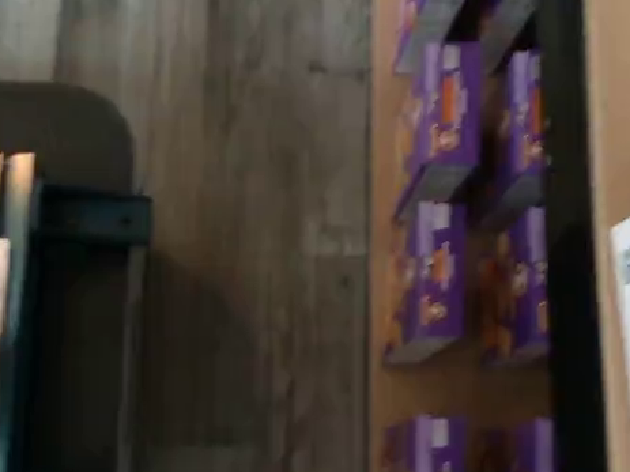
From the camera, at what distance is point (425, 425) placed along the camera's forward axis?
77.3 cm

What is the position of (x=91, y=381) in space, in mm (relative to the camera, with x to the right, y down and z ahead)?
(-190, 124, 704)

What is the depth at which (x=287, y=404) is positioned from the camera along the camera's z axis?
1038 millimetres

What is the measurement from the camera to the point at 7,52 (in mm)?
1142

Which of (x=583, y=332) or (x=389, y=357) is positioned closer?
(x=583, y=332)

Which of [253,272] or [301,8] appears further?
[301,8]

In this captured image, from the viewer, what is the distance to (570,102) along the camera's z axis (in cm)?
40.2

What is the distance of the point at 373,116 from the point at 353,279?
220mm

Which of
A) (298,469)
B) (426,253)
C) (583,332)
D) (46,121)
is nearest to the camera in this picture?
(583,332)

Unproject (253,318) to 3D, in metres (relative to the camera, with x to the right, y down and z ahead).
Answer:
(-0.080, 0.108, 1.066)

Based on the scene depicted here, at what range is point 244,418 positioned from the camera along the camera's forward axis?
3.371 ft

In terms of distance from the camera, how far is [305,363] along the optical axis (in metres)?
1.055

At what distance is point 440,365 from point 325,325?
16.5cm

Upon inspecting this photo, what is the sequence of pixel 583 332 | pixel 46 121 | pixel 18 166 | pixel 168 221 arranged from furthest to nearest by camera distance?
pixel 168 221, pixel 46 121, pixel 18 166, pixel 583 332

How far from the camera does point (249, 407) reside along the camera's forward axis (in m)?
1.032

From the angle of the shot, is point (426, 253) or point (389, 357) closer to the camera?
point (426, 253)

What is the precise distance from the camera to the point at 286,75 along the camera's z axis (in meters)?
1.173

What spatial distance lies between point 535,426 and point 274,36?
26.55 inches

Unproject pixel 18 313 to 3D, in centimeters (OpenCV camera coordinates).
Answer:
(-22.9, 6.0, 64.5)

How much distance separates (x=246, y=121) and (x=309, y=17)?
18.8cm

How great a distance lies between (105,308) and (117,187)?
11.2 cm

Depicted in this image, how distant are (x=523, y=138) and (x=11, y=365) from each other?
1.798 feet

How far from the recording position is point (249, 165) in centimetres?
112.9
